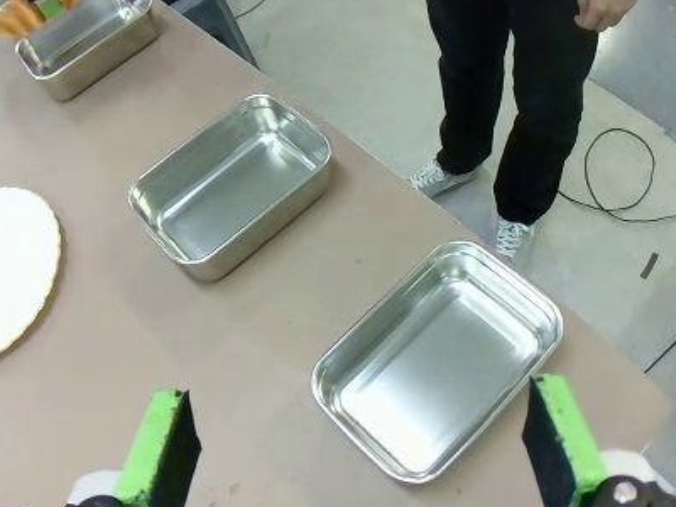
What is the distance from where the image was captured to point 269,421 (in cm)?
50.2

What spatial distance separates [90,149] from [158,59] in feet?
0.506

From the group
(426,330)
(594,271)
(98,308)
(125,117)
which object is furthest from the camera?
(594,271)

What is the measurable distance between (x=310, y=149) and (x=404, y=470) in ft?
1.051

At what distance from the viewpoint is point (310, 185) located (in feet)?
1.850

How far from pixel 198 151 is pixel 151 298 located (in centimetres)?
15.7

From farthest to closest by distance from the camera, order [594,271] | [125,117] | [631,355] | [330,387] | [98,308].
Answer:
[594,271] → [631,355] → [125,117] → [98,308] → [330,387]

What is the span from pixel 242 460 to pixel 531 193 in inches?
42.80

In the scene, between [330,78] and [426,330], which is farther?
[330,78]

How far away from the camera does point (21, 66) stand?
30.89 inches

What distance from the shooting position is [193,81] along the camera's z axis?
71.5 centimetres

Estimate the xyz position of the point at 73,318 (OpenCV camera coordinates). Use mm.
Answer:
(-265, 67, 573)

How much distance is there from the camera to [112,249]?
1.994 ft

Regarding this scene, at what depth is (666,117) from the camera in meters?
1.656

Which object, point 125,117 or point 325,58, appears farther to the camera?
point 325,58

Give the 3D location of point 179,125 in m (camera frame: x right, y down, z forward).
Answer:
(-0.183, -0.147, 0.681)

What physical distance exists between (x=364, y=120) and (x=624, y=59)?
35.26 inches

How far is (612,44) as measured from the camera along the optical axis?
1.830 metres

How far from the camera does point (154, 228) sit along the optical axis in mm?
586

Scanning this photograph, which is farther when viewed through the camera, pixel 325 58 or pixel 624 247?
pixel 325 58

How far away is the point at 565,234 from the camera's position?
153.9cm

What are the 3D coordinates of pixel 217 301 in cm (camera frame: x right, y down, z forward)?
(-11.3, 4.6, 56.4)

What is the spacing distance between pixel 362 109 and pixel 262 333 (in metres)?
1.430
